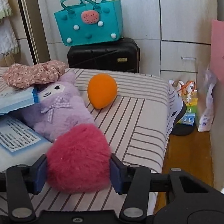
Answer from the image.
Q: Looking at this photo, is the teal bag seen at (x=90, y=21) or the floral cloth seen at (x=34, y=73) farther from where the picture was taken? Tell me briefly.
A: The farther one is the teal bag.
Q: I need to know which of the black suitcase seen at (x=105, y=55) and the purple plush seen at (x=60, y=107) is farther from the camera. Tell me briefly.
A: I think the black suitcase.
Q: What's the camera's distance to the pink fluffy heart plush seen at (x=79, y=157)? [cm] Tell me briefly.
A: It's 13.0 cm away.
Q: Pick the nearer of the orange sponge seen at (x=101, y=90) and the surface at (x=90, y=38). Tell me briefly.
A: The nearer one is the orange sponge seen at (x=101, y=90).
Q: Need the closer of the surface at (x=199, y=155) and the surface at (x=132, y=198) to the camera. Tell me briefly.
A: Looks like the surface at (x=132, y=198).
